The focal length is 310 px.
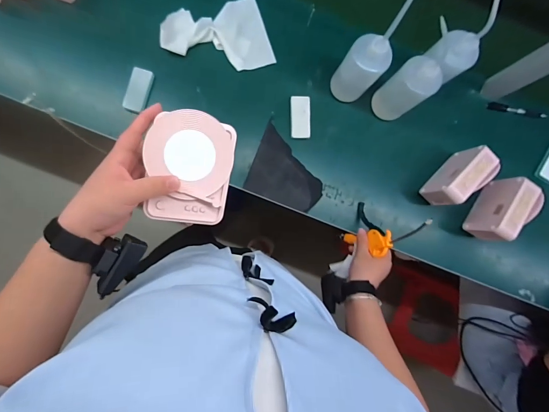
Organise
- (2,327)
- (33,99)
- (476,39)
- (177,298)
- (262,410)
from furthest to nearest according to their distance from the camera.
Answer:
1. (33,99)
2. (476,39)
3. (2,327)
4. (177,298)
5. (262,410)

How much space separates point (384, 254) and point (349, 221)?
0.12 meters

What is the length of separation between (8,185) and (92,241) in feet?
5.74

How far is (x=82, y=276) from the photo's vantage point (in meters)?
0.34

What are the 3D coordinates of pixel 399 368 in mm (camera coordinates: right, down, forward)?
(186, 243, 475)

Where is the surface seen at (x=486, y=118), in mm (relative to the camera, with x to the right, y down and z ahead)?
(479, -198, 728)

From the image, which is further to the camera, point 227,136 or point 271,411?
point 227,136

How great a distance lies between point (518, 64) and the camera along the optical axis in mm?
652

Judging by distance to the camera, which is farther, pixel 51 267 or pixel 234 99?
pixel 234 99

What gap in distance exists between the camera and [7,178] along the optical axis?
1.56m

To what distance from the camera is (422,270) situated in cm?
121.1

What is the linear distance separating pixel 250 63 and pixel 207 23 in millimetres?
121

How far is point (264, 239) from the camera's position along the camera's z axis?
126.5 centimetres

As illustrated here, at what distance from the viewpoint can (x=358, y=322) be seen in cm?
53.4

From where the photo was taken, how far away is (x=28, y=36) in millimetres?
648

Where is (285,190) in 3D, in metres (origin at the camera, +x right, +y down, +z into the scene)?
(0.023, -0.035, 0.676)

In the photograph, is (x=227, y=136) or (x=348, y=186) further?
(x=348, y=186)

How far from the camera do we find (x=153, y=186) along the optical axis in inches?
13.12

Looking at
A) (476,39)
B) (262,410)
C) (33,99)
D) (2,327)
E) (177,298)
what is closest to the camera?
(262,410)

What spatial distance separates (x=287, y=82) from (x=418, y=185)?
36.9cm

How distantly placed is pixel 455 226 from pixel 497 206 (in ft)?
0.31

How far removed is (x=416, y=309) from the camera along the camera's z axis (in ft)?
4.12

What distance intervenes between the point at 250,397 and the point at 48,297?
0.24 meters
